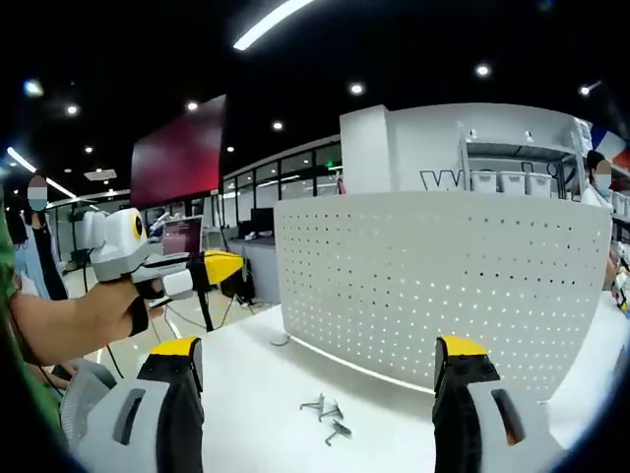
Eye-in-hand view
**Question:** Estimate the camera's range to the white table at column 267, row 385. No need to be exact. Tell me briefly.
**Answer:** It's about 35 cm away.

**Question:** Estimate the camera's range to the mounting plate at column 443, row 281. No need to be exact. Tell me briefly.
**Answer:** It's about 27 cm away.

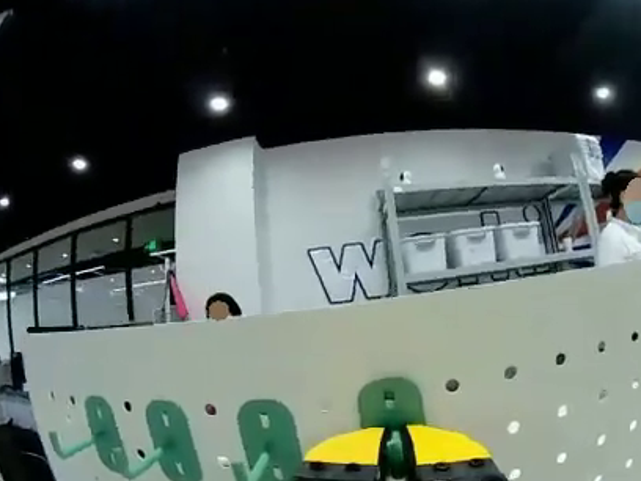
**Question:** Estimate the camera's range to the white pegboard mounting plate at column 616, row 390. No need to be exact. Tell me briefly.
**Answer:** It's about 10 cm away.

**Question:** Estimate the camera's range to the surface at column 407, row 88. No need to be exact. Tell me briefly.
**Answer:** It's about 262 cm away.

